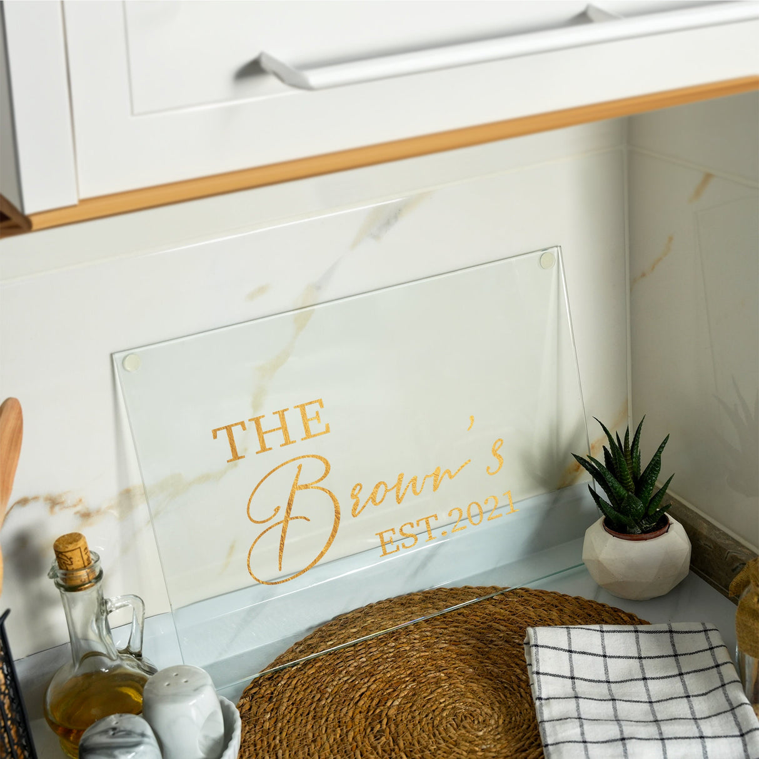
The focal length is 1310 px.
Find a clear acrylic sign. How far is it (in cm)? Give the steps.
Location: (353, 426)
Opposite edges: (148, 491), (573, 354)
Size in the image = √((573 - 148)² + (491 - 354)²) = 447 px
Physical size ≈ 37.3 cm
Distance = focal length × physical size / size in the image = 1310 × 37.3 / 447 = 109.3 cm
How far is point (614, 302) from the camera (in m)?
1.179
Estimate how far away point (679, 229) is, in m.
1.103
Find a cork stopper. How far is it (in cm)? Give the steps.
Location: (74, 561)
Opposite edges: (67, 532), (80, 589)
Size in the image = √((80 - 67)² + (589 - 532)²) = 58 px
Physical size ≈ 4.2 cm
Distance = focal length × physical size / size in the image = 1310 × 4.2 / 58 = 94.9 cm
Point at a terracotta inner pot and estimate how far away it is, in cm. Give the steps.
Location: (642, 535)
Opposite edges: (606, 531), (669, 528)
Size in the image = √((669 - 606)² + (531 - 528)²) = 63 px
Physical size ≈ 5.3 cm
Distance = focal length × physical size / size in the image = 1310 × 5.3 / 63 = 110.2 cm
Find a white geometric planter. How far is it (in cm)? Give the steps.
Location: (637, 561)
Opposite edges: (582, 559), (690, 561)
Size in the image = √((690 - 582)² + (561 - 559)²) = 108 px
Physical size ≈ 9.1 cm
Distance = focal length × physical size / size in the image = 1310 × 9.1 / 108 = 110.4 cm
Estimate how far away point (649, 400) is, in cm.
119.8
